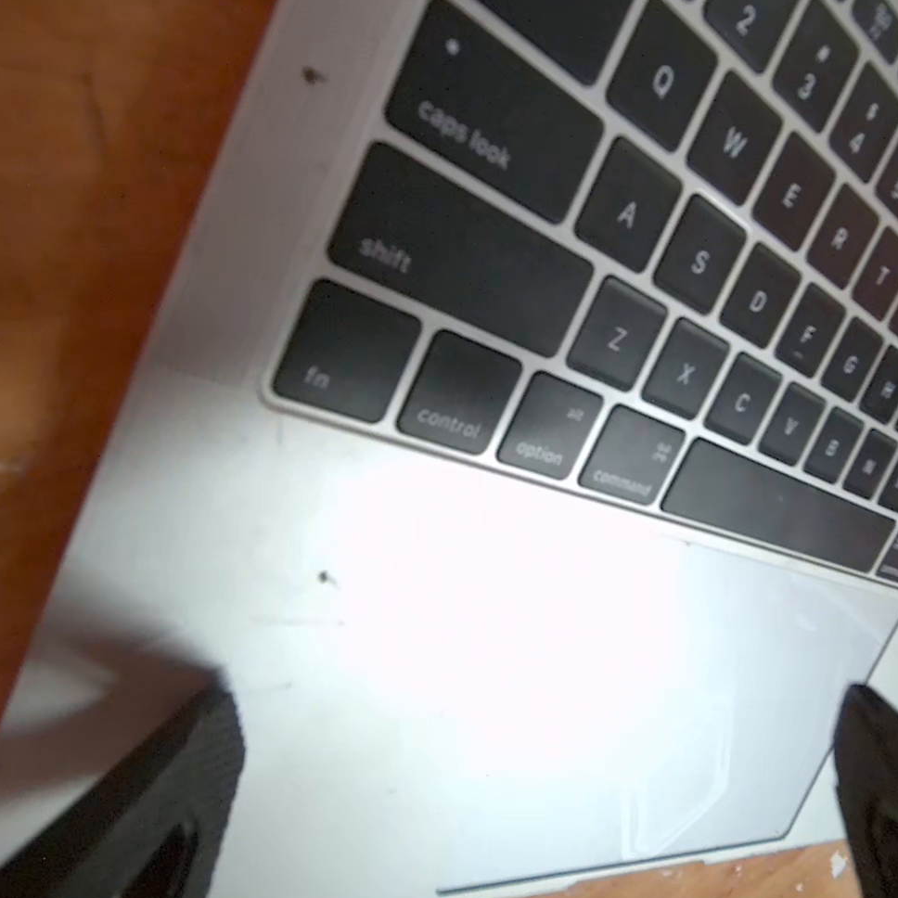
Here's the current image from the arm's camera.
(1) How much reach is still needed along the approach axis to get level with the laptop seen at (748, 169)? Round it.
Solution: 5 cm.
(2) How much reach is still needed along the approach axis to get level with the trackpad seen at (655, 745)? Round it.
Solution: 4 cm.
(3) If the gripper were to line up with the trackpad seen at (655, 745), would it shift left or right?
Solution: Right.
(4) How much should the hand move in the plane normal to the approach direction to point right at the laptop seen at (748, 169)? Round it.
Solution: Right 4 cm / up 7 cm.
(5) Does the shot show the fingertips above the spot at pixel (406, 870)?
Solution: Yes.
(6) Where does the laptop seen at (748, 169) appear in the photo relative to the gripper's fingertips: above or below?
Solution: Above.
